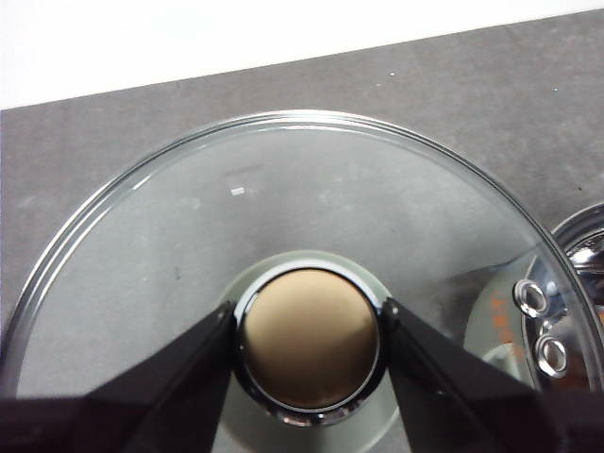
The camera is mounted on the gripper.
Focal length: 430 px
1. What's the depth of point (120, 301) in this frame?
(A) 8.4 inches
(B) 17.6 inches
B
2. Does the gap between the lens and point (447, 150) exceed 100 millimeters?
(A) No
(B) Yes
B
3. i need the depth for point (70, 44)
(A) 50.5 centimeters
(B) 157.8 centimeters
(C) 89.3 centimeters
A
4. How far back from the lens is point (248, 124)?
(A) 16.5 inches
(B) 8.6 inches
B
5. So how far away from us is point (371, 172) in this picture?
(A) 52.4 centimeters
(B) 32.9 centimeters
A
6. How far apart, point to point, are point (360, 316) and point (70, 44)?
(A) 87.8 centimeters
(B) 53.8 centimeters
B
